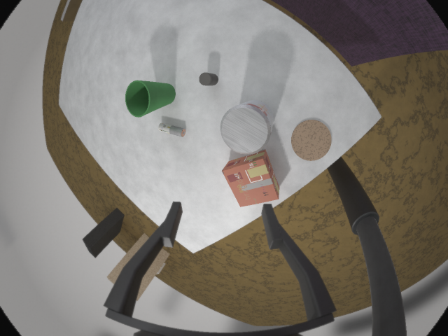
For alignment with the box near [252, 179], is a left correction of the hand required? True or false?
False.
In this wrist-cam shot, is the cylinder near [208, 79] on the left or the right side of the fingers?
left
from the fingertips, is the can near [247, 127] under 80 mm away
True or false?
False.
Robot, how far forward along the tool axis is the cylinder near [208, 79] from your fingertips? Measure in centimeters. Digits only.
20.9
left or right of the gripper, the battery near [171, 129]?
left
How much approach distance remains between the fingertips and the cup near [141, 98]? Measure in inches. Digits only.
9.5
